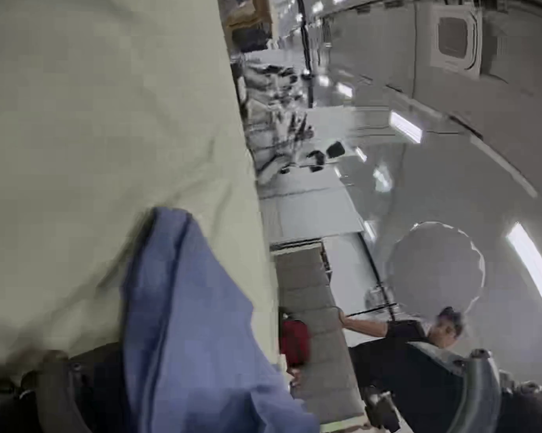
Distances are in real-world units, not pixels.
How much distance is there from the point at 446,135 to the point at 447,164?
0.770 metres

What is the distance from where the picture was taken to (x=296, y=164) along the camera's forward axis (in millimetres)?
2660

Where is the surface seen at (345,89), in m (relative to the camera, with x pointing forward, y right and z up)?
(6.346, 2.403, 4.213)

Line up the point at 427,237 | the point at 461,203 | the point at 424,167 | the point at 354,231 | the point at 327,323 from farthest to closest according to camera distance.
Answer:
the point at 424,167
the point at 461,203
the point at 354,231
the point at 427,237
the point at 327,323

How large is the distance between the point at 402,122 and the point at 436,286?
3851 millimetres

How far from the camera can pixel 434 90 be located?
4.224 meters

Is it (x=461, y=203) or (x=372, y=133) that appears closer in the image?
(x=461, y=203)

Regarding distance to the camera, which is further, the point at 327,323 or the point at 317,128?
the point at 317,128

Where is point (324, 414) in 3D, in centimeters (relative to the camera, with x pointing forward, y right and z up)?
(73.9, 25.3, -91.2)

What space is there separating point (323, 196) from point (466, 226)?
12.988ft

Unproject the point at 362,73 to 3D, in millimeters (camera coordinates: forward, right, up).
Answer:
(6999, 3451, 5555)

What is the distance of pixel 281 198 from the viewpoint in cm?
379.1

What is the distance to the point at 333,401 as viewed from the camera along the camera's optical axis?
783 millimetres

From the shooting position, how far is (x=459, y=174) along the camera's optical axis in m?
4.163

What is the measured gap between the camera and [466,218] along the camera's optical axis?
4.108m

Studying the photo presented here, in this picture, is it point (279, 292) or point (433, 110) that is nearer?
point (279, 292)

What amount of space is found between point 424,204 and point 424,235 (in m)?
5.370

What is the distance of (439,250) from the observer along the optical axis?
57.97 inches

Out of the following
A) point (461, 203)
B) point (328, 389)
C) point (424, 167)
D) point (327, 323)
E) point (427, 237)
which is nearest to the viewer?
point (328, 389)

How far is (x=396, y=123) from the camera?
13.431ft

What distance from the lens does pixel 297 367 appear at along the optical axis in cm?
94.6

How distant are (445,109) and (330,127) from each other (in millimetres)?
3247

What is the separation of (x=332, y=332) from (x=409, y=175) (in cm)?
691.4
